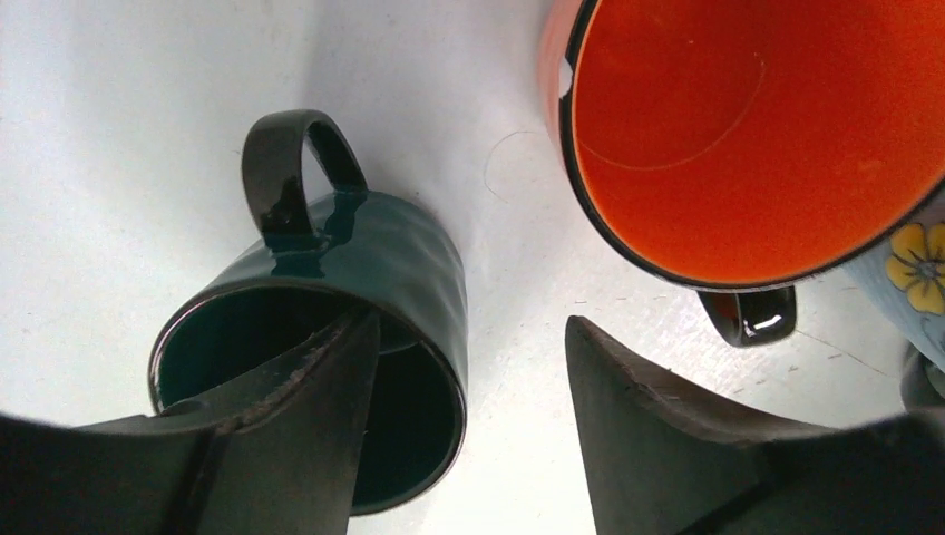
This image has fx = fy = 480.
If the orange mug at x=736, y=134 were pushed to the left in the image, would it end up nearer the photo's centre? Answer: yes
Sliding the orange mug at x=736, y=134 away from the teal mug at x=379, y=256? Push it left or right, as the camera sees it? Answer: right
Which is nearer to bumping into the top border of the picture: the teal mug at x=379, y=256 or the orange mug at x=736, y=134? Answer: the orange mug
